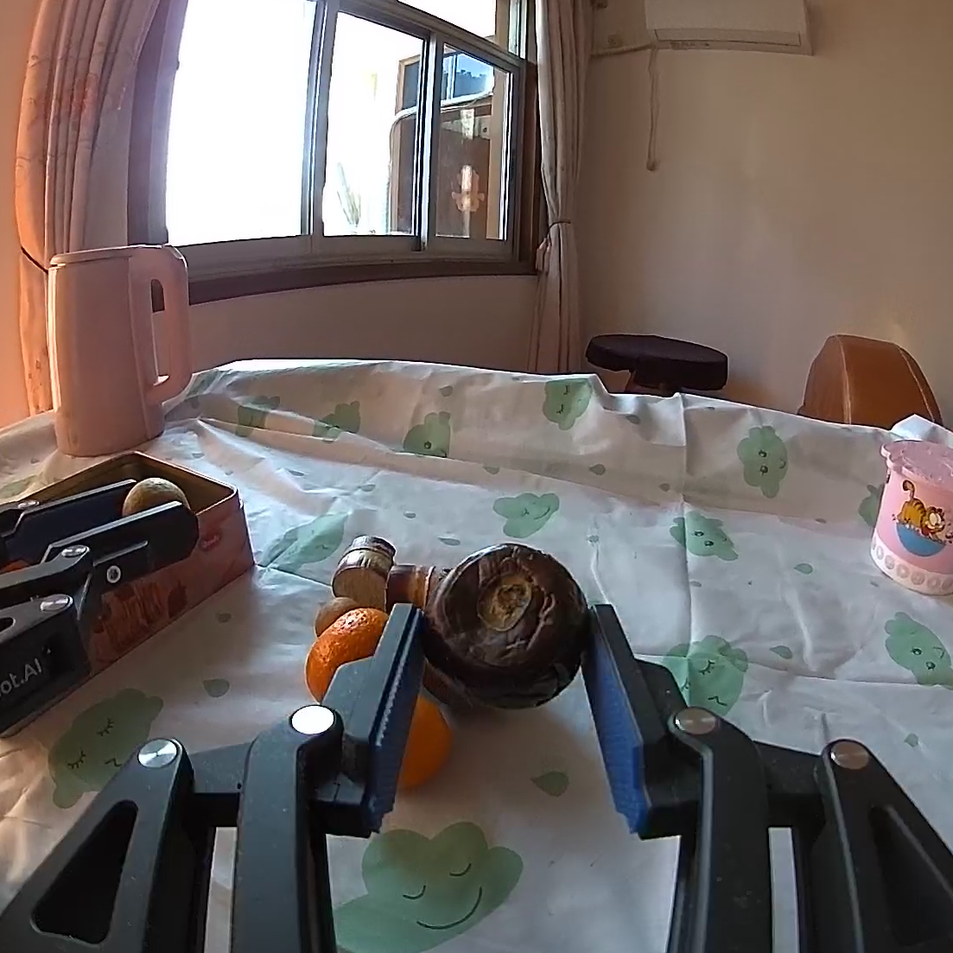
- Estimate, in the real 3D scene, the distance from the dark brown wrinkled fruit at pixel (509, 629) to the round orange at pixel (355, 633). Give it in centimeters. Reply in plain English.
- Around 10.6 centimeters.
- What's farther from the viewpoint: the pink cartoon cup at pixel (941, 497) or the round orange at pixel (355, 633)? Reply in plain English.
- The pink cartoon cup is further.
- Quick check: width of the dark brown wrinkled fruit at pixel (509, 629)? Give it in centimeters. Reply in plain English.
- Probably around 3.3 centimeters.
